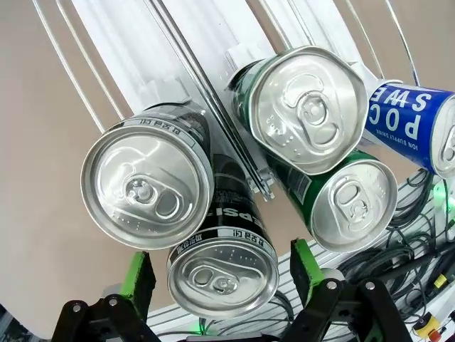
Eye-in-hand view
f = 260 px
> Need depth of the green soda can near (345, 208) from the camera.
11.1 centimeters
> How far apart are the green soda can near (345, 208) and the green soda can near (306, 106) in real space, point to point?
5.1 centimeters
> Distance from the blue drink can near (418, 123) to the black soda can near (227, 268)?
12.8 centimeters
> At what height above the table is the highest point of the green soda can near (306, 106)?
13.7 centimeters
